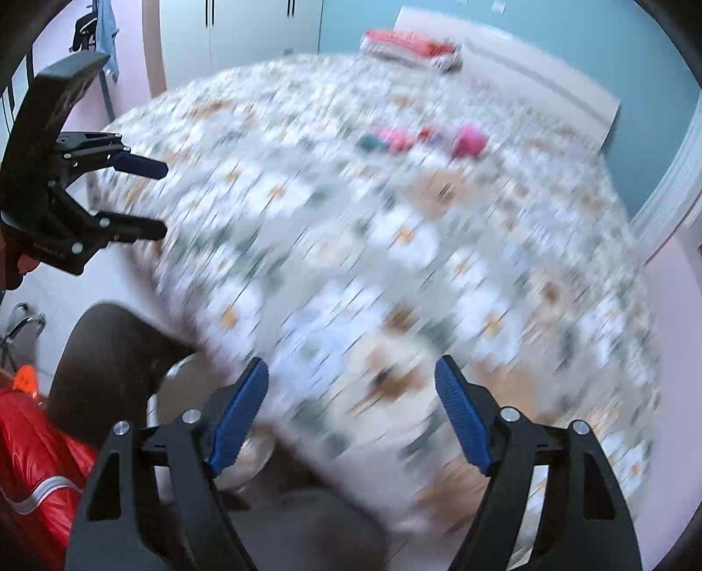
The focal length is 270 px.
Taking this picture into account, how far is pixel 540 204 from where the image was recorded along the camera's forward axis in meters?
0.40

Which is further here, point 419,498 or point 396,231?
point 396,231

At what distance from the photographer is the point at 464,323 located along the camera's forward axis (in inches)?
8.98

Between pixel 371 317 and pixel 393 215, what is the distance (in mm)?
138

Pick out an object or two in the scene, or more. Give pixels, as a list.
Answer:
- red box (413,46)

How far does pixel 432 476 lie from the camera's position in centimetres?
16.4

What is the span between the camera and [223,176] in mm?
321

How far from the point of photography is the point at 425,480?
16.4 cm

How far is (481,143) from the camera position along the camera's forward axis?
440mm

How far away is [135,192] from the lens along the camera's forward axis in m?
0.34

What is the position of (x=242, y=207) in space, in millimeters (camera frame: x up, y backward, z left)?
(92, -290, 127)

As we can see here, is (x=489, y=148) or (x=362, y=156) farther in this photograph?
(x=489, y=148)

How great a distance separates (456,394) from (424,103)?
85.6 centimetres

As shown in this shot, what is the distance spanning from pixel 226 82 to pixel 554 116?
192.4 cm

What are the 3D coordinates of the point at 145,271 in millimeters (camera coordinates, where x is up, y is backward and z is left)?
(24, -321, 313)

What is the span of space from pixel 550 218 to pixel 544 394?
33.4 cm

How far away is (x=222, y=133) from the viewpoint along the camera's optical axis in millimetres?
426
